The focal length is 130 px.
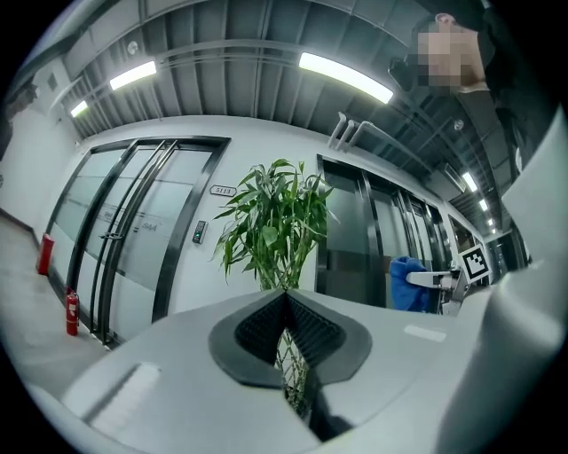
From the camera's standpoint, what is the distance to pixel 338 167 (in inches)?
64.32

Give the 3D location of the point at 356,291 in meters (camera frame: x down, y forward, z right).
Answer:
(0.641, 1.108, 0.692)

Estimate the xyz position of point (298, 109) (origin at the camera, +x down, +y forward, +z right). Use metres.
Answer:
(-1.762, 1.679, 0.231)

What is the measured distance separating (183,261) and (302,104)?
2449mm

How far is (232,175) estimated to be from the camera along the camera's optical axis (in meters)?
1.29

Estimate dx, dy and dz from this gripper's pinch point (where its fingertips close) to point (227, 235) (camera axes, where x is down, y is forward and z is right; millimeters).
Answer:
(-9, 398, -230)

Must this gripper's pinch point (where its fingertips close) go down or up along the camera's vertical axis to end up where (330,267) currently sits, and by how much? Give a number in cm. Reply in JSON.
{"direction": "down", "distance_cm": 34.2}

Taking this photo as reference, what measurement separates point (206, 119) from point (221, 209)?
1795 millimetres

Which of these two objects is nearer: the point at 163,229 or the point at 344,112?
the point at 163,229

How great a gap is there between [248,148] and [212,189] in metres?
0.71

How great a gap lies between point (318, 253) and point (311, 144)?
5.063 ft

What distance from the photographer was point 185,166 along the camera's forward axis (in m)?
1.31

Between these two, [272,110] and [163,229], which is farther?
[272,110]

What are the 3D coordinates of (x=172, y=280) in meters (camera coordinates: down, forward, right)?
(0.443, 0.825, -0.865)

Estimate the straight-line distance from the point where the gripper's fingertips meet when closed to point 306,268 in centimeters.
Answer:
102.5

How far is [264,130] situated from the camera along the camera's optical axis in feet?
5.54

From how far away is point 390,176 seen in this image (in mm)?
1883

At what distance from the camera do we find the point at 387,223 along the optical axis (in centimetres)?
152.5

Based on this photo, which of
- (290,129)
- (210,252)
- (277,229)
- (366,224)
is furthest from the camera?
(290,129)

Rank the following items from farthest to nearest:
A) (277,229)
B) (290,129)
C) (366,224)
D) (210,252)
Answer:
(290,129)
(366,224)
(210,252)
(277,229)

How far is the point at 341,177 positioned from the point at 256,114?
164.8 cm

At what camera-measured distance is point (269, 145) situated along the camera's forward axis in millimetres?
1563

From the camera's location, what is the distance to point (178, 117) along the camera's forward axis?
5.315 feet

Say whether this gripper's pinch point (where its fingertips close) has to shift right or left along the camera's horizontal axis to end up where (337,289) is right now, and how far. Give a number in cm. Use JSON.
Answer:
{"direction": "right", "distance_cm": 47.6}

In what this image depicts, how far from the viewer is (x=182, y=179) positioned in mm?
1236

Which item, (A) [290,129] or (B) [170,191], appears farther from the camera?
(A) [290,129]

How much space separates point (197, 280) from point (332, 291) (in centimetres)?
111.0
